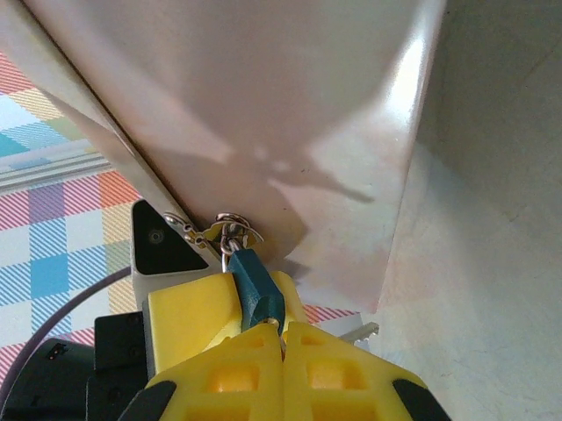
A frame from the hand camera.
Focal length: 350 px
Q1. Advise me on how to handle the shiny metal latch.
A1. Move it gently and avoid forcing it, so that the thin metal doesn't bend.

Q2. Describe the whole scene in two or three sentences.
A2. A yellow gripper reaches toward a shiny, pale metal surface with a metal latch near its lower corner, and a dark teal object sits between its fingers. A colourful checked pattern shows on the left, and a plain greyish surface fills the right side. The gripper and nearby parts cast dark shadows on the metal.

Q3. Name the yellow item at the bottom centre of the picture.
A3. It is the pair of yellow fingers of a gripper.

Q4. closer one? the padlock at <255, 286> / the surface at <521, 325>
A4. The padlock at <255, 286> is closer to the camera.

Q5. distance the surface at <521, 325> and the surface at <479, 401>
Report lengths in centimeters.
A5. Looks like 9.9 cm.

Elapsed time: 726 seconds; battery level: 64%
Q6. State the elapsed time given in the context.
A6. The elapsed time is 726 seconds.

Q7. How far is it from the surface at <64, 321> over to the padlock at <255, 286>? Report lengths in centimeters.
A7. My estimate is 79.8 cm.

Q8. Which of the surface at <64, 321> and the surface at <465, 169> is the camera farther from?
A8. I think the surface at <64, 321>.

